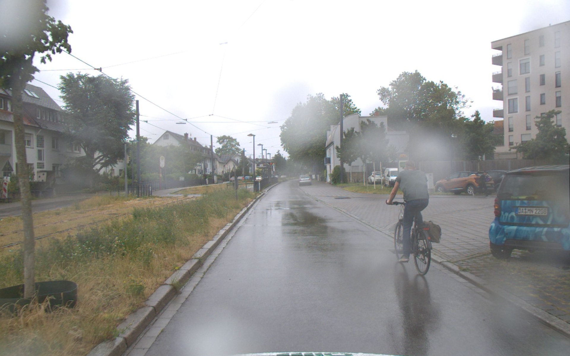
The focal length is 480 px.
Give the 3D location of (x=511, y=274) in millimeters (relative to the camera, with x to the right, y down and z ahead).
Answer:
(3298, 1408, 7123)

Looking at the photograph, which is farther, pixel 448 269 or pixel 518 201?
pixel 518 201

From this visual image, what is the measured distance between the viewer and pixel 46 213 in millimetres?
21458

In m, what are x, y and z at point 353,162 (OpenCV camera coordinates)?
(8.86, -1.66, 66.85)

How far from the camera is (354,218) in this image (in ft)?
54.4

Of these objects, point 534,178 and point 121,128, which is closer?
point 534,178

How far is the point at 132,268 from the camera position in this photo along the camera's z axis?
706cm

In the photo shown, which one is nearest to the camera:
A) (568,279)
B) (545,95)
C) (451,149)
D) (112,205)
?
(568,279)

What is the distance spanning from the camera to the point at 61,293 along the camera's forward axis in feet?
17.8

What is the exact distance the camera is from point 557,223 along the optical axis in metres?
7.59

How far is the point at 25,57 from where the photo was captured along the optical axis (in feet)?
15.1

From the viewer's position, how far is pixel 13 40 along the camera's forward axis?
4.60m

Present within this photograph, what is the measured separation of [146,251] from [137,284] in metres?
2.99

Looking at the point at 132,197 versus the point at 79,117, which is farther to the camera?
the point at 79,117

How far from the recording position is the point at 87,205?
26132 mm

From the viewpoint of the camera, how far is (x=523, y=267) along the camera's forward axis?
749 cm

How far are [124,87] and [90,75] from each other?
4928 millimetres

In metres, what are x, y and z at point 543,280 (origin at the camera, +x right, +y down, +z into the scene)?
(3.53, 1.39, 6.66)

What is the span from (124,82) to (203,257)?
159ft

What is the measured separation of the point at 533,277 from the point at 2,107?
47.6 m

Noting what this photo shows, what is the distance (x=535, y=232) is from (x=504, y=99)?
79543mm

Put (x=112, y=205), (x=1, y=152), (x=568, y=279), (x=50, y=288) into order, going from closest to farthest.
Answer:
(x=50, y=288) → (x=568, y=279) → (x=112, y=205) → (x=1, y=152)

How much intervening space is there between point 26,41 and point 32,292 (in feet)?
7.79
